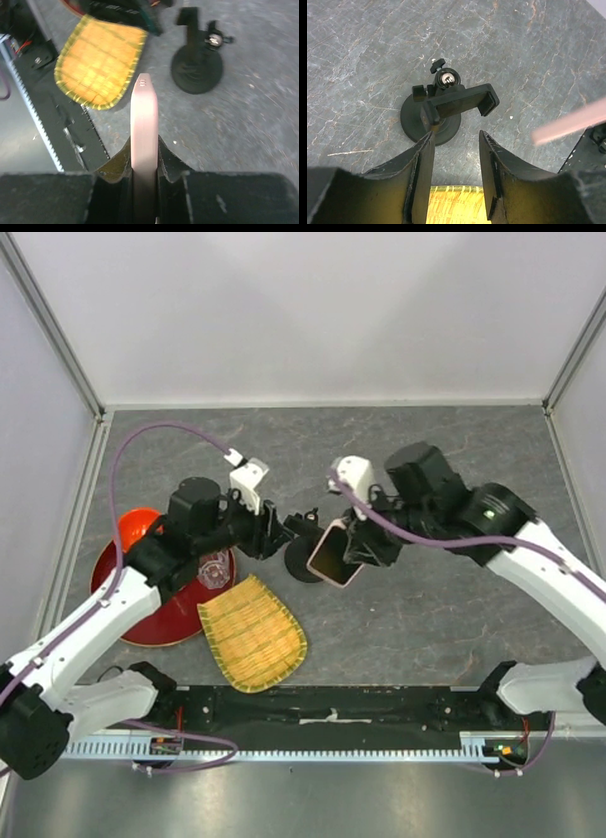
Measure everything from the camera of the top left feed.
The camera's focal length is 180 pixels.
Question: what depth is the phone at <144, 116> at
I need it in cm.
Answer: around 7.8 cm

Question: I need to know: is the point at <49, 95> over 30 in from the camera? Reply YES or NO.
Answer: NO

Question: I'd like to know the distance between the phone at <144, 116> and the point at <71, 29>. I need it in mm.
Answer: around 447 mm

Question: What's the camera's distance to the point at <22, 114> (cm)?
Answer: around 44.7 cm

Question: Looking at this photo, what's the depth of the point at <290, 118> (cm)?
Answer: around 37.9 cm

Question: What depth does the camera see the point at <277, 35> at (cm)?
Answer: around 38.1 cm

